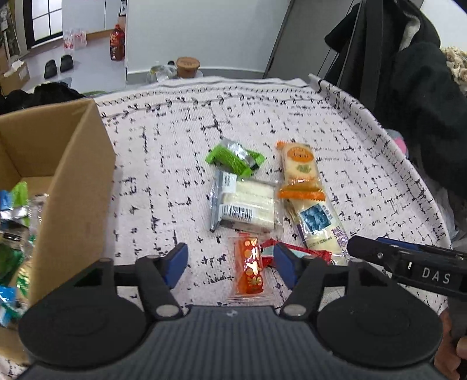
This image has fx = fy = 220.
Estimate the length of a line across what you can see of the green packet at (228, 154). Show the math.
Actual span ≈ 5.7 cm
Edge pixels: (213, 148), (258, 167)
Span in pixels = √((258 - 213)² + (167 - 148)²) = 49 px
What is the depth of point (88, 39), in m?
1.410
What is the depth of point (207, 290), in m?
0.173
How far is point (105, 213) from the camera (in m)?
0.169
